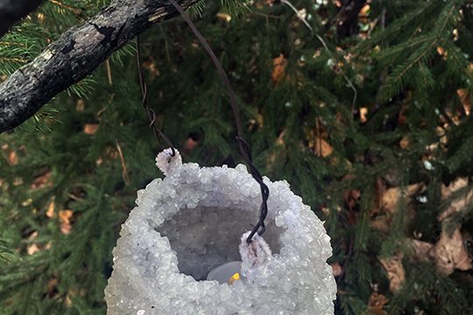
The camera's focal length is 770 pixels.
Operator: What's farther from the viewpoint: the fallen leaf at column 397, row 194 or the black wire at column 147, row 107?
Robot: fallen leaf
